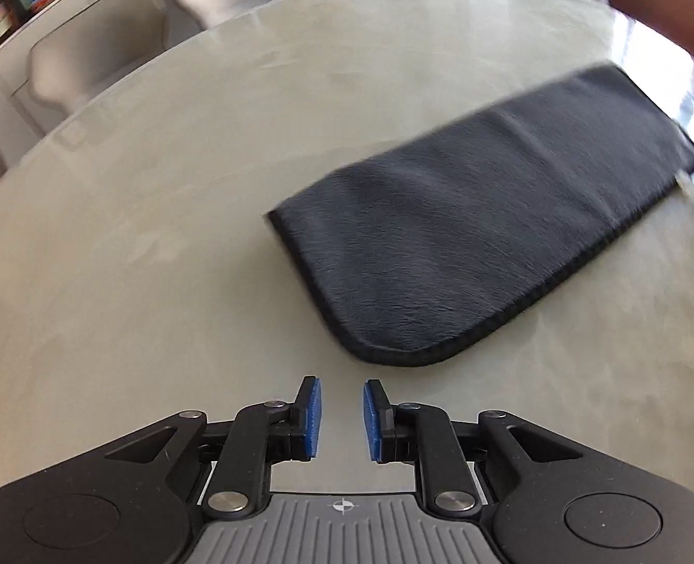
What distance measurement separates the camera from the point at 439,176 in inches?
9.83

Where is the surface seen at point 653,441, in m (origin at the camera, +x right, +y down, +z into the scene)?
(0.178, 0.089, 0.156)

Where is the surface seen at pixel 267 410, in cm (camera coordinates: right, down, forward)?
(-2.1, 3.3, 9.5)

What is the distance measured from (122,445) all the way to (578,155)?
30.4 centimetres

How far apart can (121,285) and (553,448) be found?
314 mm

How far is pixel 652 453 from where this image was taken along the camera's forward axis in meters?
0.153

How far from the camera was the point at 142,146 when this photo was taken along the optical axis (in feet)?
1.246

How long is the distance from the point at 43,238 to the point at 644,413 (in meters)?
0.570

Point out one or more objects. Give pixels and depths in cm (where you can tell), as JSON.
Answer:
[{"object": "towel", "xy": [468, 227], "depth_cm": 22.8}, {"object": "brown chair", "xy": [675, 5]}]

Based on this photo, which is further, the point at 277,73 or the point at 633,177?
the point at 277,73

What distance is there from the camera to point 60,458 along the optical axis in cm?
21.4

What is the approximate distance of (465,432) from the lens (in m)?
0.088

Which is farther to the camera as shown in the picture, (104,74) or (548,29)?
(104,74)

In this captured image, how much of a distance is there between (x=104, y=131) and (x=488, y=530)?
0.581m

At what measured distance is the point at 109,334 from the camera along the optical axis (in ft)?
0.851

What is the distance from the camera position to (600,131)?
24.5cm

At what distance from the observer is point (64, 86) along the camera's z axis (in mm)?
798

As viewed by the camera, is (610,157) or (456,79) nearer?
(610,157)
